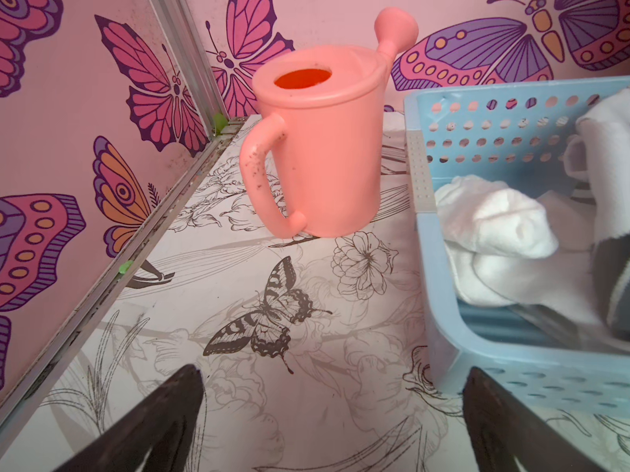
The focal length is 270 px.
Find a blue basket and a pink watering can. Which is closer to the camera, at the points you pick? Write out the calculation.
Blue basket: at (469, 135), depth ≈ 23.4 cm
Pink watering can: at (319, 87), depth ≈ 16.2 cm
Comparison: 16.2 < 23.4
Closer to the camera: pink watering can
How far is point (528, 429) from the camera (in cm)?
6.4
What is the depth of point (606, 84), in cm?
20.2
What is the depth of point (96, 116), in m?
0.284
